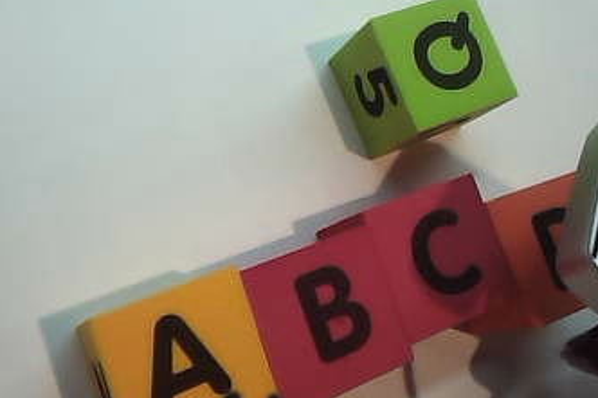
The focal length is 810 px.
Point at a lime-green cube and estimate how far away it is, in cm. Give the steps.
Position in the image: (420, 69)
Edges: (347, 100), (493, 38)
Apparent size = √((493 − 347)² + (100 − 38)²) = 159 px
Real size ≈ 6.8 cm
Depth = focal length × real size / apparent size = 810 × 6.8 / 159 = 34.6 cm
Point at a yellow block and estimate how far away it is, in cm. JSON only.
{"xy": [181, 348], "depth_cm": 26.4}
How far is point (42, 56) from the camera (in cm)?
32.6
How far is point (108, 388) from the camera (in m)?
0.254
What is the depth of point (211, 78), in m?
0.348
